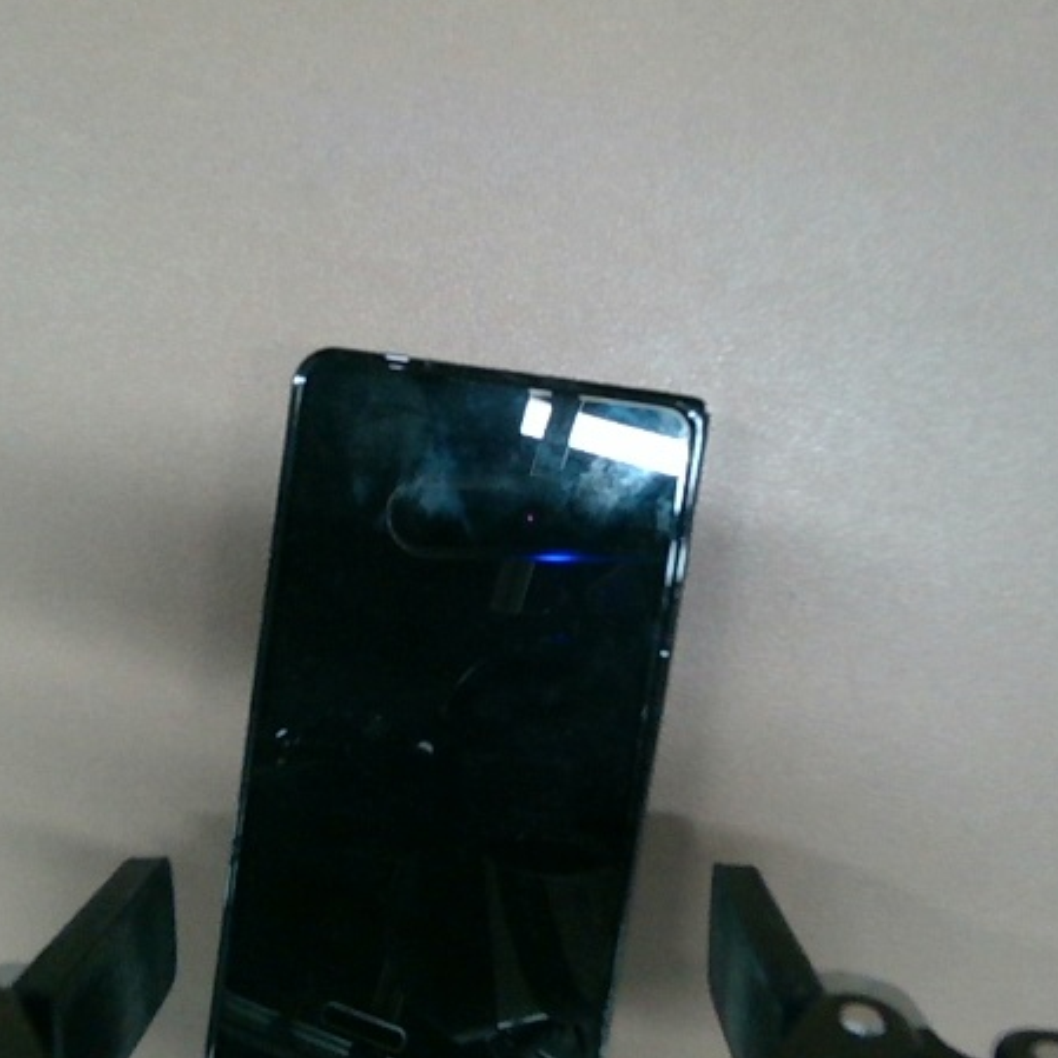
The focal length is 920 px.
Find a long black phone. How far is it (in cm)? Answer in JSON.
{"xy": [451, 738], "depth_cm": 14.5}
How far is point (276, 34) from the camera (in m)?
0.16
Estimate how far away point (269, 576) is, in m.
0.15
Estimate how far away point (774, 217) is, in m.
0.16
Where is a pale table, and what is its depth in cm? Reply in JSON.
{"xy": [929, 269], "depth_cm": 15.8}
